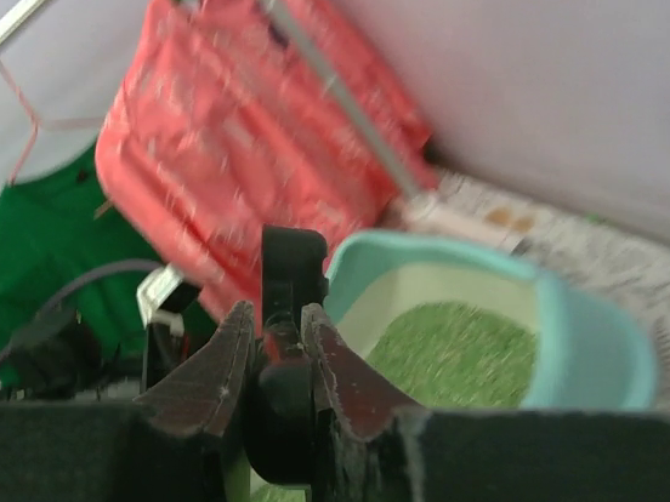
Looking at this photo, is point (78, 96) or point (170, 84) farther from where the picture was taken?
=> point (78, 96)
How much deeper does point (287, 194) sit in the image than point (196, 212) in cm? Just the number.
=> 11
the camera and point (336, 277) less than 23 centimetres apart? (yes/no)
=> no
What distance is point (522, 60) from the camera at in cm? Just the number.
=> 54
